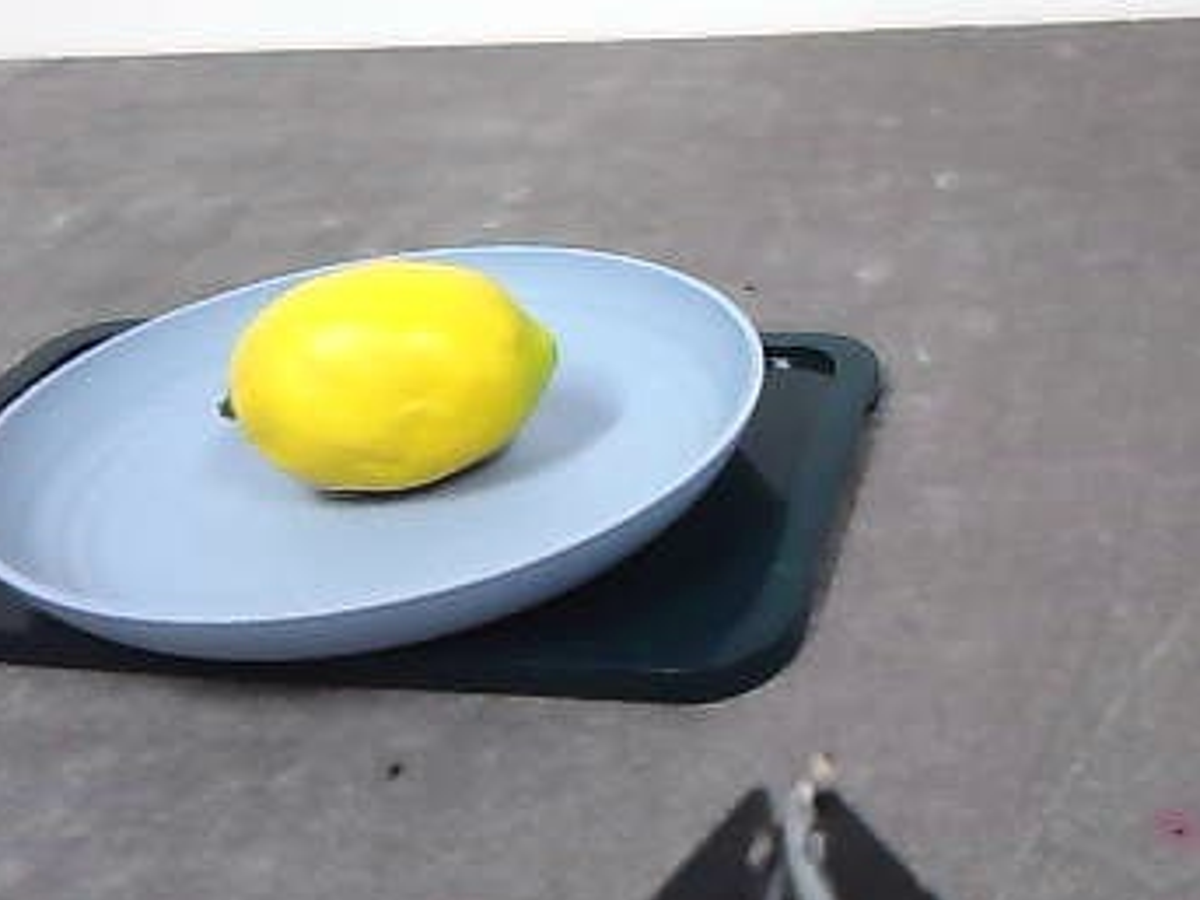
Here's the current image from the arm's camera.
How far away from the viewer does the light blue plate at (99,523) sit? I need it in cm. Roughly 40.9cm from the viewpoint.
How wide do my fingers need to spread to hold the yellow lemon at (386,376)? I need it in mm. I'd say 79mm.
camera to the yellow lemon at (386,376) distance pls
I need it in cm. 38.5cm or so.
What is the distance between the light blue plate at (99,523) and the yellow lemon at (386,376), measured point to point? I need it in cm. Looks like 9.1cm.
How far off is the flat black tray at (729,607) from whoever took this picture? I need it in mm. I'd estimate 366mm.
